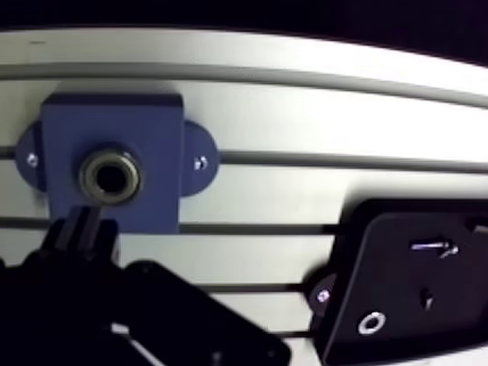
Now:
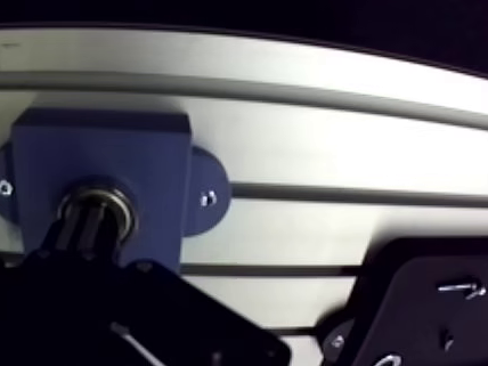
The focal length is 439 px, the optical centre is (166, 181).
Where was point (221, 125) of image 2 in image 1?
[210, 103]
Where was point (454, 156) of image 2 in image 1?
[415, 126]
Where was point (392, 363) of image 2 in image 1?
[377, 320]
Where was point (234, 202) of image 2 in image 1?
[222, 167]
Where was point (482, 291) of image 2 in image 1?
[455, 250]
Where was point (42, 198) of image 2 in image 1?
[66, 165]
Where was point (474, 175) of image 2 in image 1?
[436, 142]
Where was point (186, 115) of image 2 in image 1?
[180, 95]
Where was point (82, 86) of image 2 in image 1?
[96, 74]
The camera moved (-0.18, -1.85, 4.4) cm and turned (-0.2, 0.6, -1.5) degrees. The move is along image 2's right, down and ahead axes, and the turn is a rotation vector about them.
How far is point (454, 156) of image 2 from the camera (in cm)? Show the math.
Same point in image 1: (415, 126)
Lens distortion: too large to triangulate
Depth ≈ 20.5 cm
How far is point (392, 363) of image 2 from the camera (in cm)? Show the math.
Same point in image 1: (377, 320)
Lens distortion: too large to triangulate
Depth ≈ 27.3 cm
